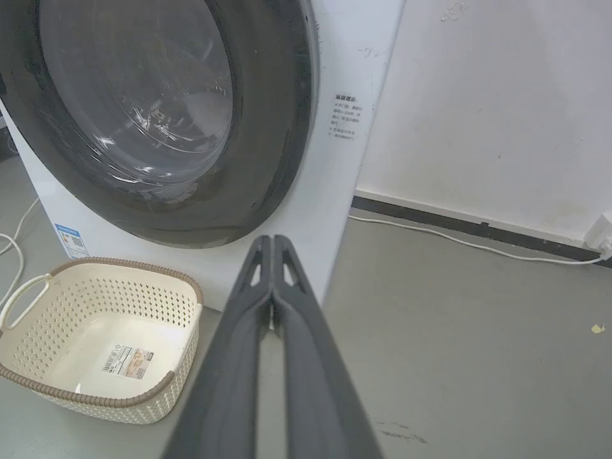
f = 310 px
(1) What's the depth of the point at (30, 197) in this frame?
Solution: It's about 35.0 inches away.
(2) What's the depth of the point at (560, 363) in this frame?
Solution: It's about 27.6 inches away.
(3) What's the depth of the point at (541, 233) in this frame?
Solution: It's about 36.7 inches away.
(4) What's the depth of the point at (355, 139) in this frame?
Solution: It's about 13.8 inches away.
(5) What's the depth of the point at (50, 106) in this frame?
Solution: It's about 16.2 inches away.
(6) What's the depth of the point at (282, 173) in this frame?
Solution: It's about 13.2 inches away.
